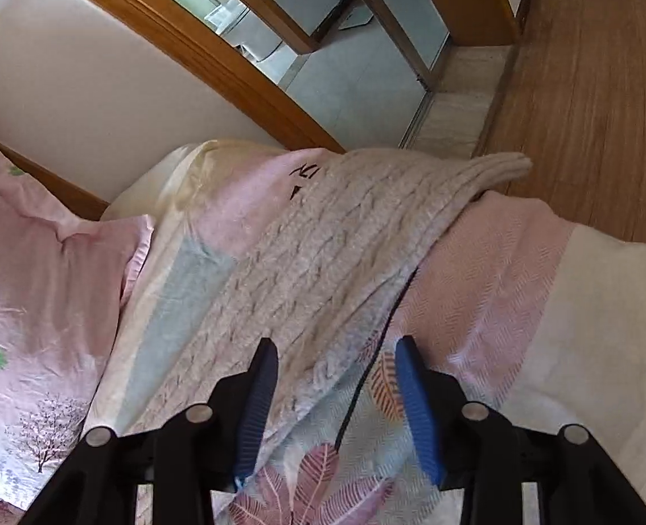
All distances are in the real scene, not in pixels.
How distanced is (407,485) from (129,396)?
245 millimetres

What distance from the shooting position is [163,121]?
37.2 centimetres

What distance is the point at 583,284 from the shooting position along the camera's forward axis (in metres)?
0.091

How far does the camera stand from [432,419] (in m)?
0.072

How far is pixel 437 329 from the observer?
12.1 centimetres

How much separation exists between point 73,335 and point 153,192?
174mm

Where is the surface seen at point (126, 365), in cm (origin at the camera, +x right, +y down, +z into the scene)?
(-17.2, 8.8, 25.8)

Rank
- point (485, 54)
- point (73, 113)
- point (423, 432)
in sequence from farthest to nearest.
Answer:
point (485, 54), point (73, 113), point (423, 432)

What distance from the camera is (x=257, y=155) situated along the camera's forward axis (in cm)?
28.3

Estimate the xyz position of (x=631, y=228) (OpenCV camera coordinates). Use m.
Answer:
(0.663, -0.076, 0.528)

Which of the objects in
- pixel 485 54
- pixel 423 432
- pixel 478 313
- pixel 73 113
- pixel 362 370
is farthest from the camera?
pixel 485 54

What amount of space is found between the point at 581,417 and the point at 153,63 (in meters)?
0.472

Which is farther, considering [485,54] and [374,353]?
[485,54]

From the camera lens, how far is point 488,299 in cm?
11.2

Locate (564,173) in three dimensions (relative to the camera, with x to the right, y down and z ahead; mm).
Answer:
(593, -222, 687)

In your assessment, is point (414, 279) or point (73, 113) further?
point (73, 113)

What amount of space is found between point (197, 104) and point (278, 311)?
1.089 ft

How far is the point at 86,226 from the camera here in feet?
0.891

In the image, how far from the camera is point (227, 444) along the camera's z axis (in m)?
0.072

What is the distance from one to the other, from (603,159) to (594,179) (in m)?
0.068

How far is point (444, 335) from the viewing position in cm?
11.8

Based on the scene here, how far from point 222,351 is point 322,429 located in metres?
0.084

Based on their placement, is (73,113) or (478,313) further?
(73,113)
